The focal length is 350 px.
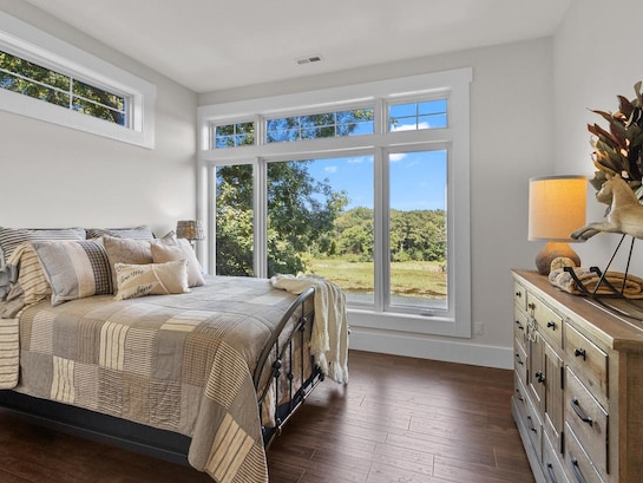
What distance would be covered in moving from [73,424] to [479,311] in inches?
122

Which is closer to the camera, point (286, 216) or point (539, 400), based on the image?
point (539, 400)

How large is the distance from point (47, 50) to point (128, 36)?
624 mm

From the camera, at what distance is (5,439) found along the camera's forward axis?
2046mm

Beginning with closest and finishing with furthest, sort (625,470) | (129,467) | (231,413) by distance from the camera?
(625,470) < (231,413) < (129,467)

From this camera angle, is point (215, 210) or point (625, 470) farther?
point (215, 210)

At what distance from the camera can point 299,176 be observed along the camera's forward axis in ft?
13.0

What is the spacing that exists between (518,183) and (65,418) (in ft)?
12.0

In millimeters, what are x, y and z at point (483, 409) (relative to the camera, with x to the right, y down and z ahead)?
(1104, 1144, 2382)

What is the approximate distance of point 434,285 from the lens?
3.47m

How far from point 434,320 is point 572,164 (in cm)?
170

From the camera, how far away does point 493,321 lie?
317 centimetres

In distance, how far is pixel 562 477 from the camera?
4.26 ft

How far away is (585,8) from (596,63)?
49cm

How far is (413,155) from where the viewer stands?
11.6ft

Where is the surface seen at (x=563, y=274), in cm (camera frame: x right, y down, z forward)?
(106, 14, 153)

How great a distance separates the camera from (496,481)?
1696mm

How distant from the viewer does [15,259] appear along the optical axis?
2.14 meters

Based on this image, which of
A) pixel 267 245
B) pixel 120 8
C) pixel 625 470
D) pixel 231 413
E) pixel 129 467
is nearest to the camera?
pixel 625 470

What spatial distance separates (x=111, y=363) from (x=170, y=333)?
1.22 feet

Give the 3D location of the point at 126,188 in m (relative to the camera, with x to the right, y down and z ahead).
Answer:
(-1.85, -0.51, 3.31)

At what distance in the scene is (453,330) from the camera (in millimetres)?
3263

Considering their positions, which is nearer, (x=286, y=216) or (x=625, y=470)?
(x=625, y=470)
